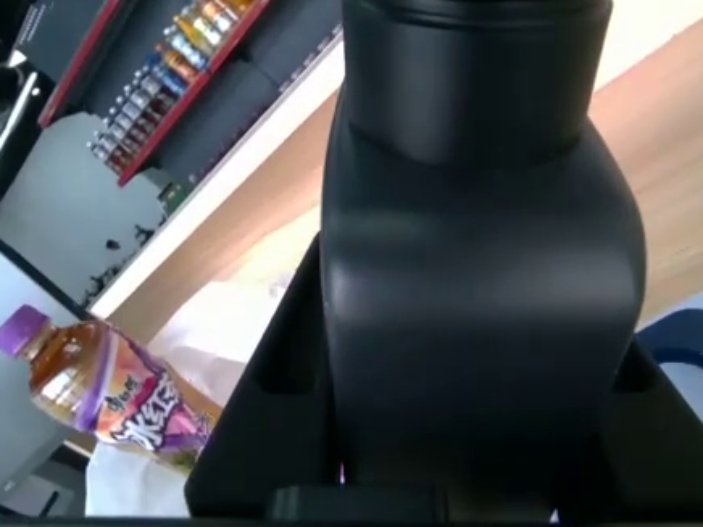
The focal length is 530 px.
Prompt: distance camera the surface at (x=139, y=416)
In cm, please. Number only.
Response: 31.9

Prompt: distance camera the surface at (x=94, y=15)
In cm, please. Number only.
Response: 189.7

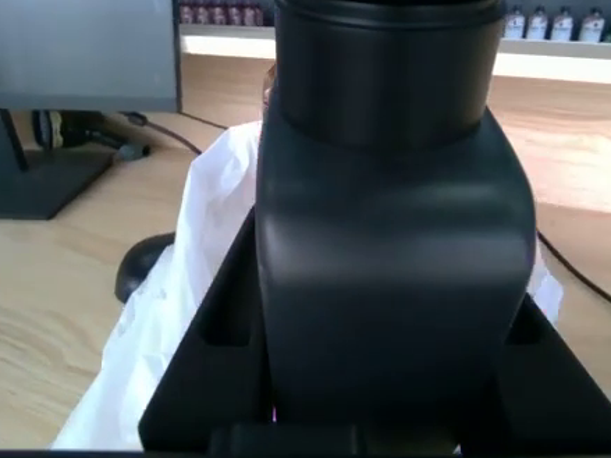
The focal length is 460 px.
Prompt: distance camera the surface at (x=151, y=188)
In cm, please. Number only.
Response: 53.4

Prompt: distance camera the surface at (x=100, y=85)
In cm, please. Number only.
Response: 46.5

